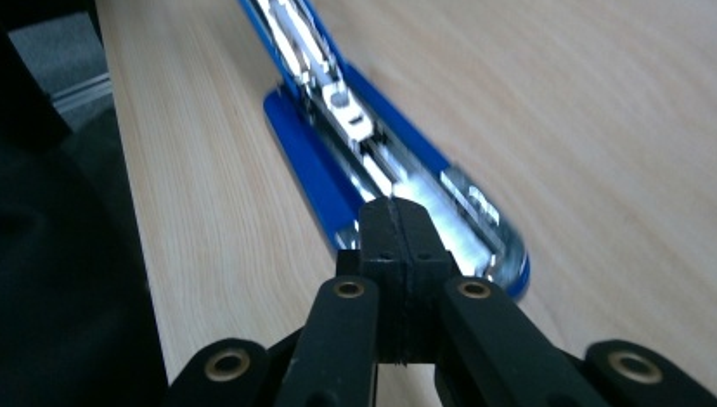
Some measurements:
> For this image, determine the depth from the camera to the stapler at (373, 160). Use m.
0.139 m
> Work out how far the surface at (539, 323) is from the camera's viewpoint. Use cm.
12.5 cm
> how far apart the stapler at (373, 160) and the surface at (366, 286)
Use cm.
7.5 cm
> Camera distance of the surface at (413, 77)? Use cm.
18.6 cm
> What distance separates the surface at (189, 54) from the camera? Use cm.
21.4 cm
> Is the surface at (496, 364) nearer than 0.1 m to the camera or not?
yes
